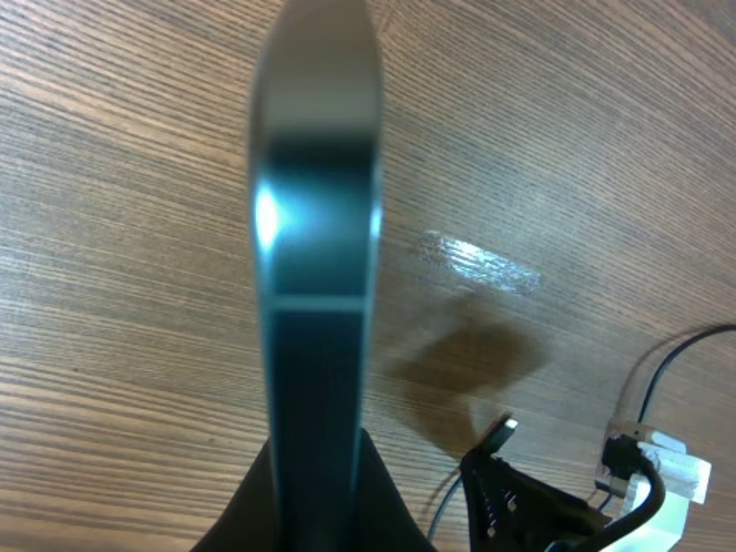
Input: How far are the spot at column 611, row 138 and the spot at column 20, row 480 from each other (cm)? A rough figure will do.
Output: ~37 centimetres
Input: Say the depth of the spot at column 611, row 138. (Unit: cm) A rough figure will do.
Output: About 27 centimetres.
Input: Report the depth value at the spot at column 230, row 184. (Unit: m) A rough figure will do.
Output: That's 0.22 metres.
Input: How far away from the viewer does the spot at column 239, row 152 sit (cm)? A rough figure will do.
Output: Around 21 centimetres.
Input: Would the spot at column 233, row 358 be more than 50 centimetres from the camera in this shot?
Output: no
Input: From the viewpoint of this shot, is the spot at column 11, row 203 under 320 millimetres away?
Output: yes
